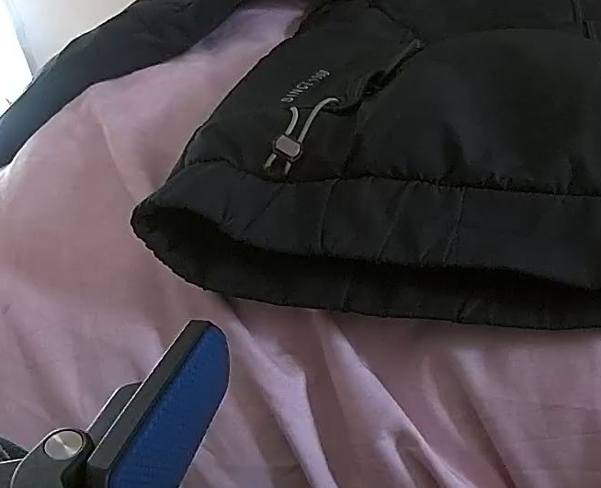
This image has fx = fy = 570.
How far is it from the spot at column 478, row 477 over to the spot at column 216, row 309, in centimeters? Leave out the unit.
11.0
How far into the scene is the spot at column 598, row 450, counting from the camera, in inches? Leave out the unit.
6.2
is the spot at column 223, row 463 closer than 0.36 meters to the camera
Yep
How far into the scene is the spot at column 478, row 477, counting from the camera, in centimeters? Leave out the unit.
17.0
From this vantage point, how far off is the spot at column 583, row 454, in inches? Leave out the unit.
6.3
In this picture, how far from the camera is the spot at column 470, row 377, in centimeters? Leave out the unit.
17.5
